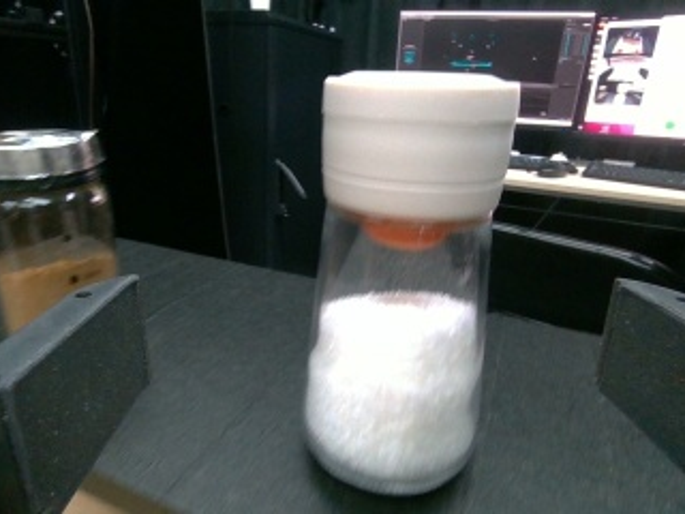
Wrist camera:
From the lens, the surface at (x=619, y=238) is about 162.2 centimeters away.
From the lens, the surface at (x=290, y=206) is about 181.0 centimeters away.
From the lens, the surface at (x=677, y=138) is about 153.0 centimeters away.
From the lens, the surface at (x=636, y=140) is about 159.8 centimeters away.
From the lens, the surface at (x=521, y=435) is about 21.9 centimeters away.
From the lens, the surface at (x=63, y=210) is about 22.3 centimeters away.
